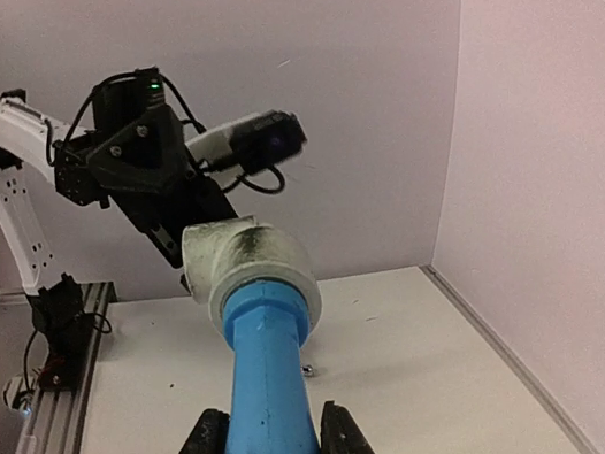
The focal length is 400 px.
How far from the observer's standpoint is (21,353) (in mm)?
577

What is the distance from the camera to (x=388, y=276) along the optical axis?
0.89 meters

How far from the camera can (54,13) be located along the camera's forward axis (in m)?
0.52

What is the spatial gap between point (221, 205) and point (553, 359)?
603 mm

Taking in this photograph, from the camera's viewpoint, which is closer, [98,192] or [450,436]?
[98,192]

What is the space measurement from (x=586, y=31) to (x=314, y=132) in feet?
1.70

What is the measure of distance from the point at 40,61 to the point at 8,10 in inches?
4.82

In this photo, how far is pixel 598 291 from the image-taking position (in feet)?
1.56

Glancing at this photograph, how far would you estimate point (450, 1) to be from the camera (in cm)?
70.3

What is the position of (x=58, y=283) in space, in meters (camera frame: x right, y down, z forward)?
(-0.380, 0.089, 0.534)

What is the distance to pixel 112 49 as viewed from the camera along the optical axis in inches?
22.96

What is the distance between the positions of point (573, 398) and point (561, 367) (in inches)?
2.27

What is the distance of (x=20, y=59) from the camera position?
536 millimetres

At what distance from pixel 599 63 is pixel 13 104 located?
0.81 meters

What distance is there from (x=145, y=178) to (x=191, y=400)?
45.4 centimetres

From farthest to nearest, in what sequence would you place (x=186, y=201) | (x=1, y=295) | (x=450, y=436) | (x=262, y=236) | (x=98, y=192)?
(x=1, y=295), (x=450, y=436), (x=98, y=192), (x=186, y=201), (x=262, y=236)

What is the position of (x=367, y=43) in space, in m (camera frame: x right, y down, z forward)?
(0.129, -0.351, 0.699)

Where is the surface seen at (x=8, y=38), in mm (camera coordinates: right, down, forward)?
(-516, -340, 512)

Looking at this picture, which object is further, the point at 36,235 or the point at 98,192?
the point at 36,235

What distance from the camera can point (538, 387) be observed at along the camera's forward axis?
56.3 cm

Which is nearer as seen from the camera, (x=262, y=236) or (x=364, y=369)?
(x=262, y=236)

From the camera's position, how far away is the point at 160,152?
23.5 cm

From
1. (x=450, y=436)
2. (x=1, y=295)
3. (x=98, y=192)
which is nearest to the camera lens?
(x=98, y=192)
